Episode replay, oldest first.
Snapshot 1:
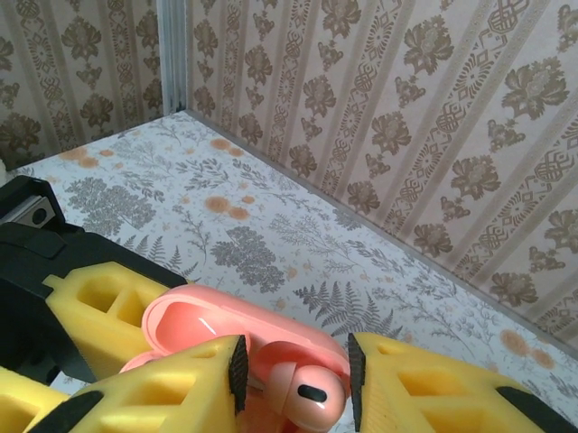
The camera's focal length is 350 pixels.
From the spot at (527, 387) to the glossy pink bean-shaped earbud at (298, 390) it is 20 in.
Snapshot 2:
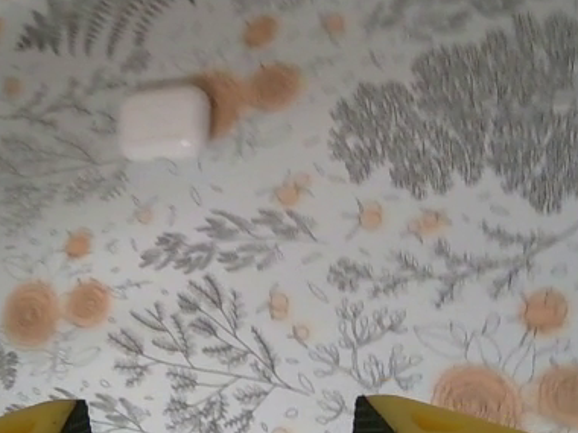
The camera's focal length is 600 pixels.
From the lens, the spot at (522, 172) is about 12 in away.
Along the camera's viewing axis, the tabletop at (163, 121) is 13 in out.
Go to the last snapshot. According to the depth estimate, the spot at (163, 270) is 14 in from the camera.
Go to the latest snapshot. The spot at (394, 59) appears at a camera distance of 13 in.
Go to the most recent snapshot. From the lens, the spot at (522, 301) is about 12 in away.
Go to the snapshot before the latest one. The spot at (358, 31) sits 20 in from the camera.
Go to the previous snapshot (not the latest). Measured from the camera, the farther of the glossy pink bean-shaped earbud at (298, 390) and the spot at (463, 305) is the spot at (463, 305).
